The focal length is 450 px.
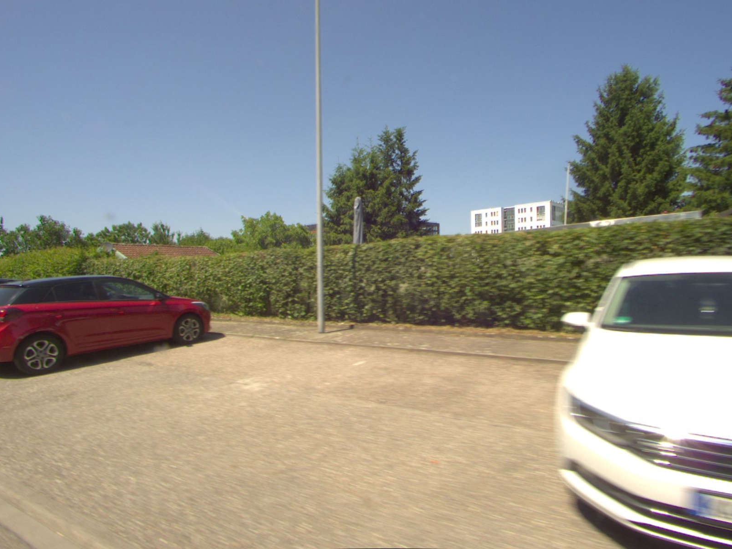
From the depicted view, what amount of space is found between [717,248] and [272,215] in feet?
147

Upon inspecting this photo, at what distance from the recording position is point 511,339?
8.24 meters

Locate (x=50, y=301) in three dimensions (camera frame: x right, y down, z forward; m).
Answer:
(-5.14, 0.43, 7.57)

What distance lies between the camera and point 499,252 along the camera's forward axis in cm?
850

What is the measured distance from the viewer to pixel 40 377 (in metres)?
7.02

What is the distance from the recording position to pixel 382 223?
31.6 meters

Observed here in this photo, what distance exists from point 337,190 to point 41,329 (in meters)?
26.1

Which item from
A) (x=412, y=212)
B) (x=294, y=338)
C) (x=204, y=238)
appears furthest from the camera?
(x=412, y=212)

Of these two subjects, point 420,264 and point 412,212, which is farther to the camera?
point 412,212

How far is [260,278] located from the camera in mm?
12477

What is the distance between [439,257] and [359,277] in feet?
6.95

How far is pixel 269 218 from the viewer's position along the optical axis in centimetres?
4860

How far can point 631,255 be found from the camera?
723 cm

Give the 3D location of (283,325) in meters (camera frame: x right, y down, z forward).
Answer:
(-2.06, 1.24, 11.43)

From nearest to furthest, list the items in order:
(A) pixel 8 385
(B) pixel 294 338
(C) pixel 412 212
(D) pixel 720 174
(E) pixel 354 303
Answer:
1. (A) pixel 8 385
2. (B) pixel 294 338
3. (E) pixel 354 303
4. (D) pixel 720 174
5. (C) pixel 412 212

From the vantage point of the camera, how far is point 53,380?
6.75m

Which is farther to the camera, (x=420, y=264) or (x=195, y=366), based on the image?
(x=420, y=264)

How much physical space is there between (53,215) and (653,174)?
3281 cm

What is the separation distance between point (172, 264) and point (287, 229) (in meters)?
32.7

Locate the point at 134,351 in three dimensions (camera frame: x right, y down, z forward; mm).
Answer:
(-4444, 1424, 8846)

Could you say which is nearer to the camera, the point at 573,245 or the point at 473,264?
the point at 573,245

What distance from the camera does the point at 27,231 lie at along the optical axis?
2576cm

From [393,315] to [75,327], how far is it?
6025mm
